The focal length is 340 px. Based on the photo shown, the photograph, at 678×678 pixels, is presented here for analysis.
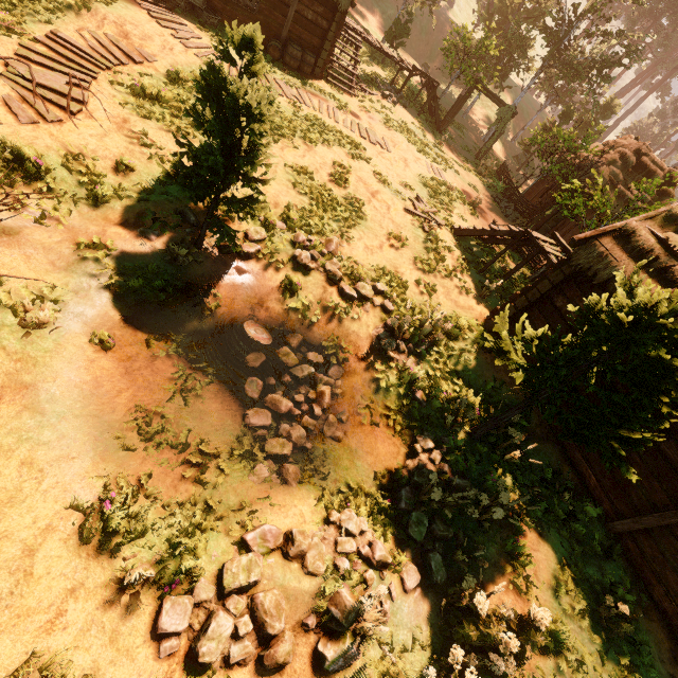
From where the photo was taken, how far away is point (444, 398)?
817cm

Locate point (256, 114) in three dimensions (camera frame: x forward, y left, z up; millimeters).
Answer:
(5594, 1355, 3697)

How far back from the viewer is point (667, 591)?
7078mm

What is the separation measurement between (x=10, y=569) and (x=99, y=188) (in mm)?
6950

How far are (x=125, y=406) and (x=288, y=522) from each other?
3.39 metres

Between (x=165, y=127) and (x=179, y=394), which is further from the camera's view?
(x=165, y=127)

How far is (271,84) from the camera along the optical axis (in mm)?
5590

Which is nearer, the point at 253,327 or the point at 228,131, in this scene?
the point at 228,131

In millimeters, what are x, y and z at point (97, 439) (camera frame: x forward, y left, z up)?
(5191, 3691, -1533)

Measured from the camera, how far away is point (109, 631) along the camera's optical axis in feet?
13.1

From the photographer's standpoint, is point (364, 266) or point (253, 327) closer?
point (253, 327)

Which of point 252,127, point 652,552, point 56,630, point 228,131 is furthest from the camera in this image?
point 652,552

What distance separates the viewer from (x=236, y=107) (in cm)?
586

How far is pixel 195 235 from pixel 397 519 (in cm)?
766

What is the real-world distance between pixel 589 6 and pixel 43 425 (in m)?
39.6

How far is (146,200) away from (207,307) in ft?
9.36

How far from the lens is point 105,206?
7500mm

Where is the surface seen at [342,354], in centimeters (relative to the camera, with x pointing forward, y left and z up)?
(898, -10, -41)

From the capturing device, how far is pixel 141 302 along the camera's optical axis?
690 cm

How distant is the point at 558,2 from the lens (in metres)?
25.6

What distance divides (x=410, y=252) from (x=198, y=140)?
739 cm

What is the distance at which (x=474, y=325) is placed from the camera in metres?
7.99

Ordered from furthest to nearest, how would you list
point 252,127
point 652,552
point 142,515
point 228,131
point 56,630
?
1. point 652,552
2. point 228,131
3. point 252,127
4. point 142,515
5. point 56,630
